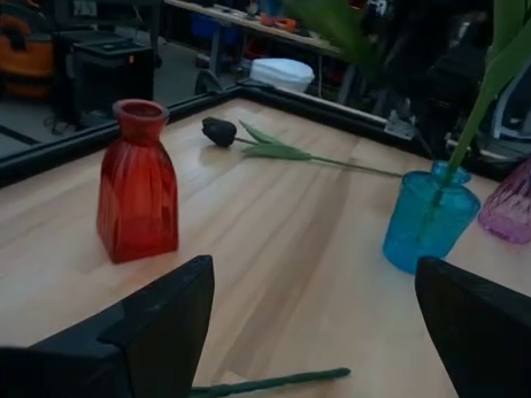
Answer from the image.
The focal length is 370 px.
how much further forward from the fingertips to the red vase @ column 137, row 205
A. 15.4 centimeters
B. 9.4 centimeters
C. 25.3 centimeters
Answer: A. 15.4 centimeters
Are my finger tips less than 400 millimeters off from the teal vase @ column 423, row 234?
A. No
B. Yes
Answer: B. Yes
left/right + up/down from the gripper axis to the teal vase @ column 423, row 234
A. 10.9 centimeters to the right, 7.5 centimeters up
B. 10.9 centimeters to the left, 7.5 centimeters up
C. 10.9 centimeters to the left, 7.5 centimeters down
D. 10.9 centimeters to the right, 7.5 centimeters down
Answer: D. 10.9 centimeters to the right, 7.5 centimeters down
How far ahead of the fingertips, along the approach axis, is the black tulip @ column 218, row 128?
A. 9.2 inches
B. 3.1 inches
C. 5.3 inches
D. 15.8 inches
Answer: D. 15.8 inches
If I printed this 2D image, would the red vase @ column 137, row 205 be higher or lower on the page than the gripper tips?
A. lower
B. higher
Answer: B. higher
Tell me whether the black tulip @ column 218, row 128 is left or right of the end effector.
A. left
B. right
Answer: A. left
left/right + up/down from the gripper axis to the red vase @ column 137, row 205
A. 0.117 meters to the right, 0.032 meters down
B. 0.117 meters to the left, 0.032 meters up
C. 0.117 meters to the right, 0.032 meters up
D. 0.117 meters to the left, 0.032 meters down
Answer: D. 0.117 meters to the left, 0.032 meters down
